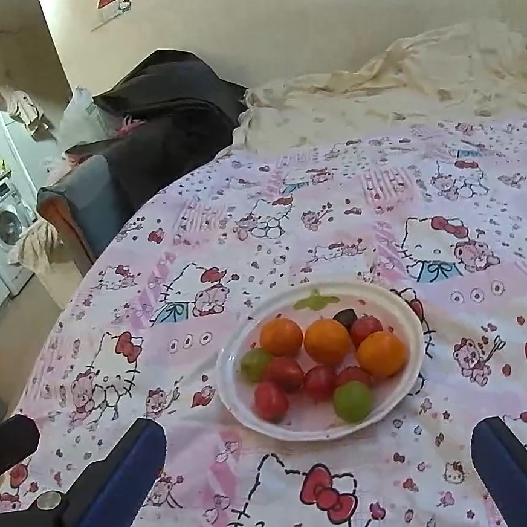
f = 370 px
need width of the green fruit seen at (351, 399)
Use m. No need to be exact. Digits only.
0.03
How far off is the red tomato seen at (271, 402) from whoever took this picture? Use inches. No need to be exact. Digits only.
12
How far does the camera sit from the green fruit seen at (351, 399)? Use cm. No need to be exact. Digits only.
29
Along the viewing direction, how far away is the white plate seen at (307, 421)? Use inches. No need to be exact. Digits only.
12
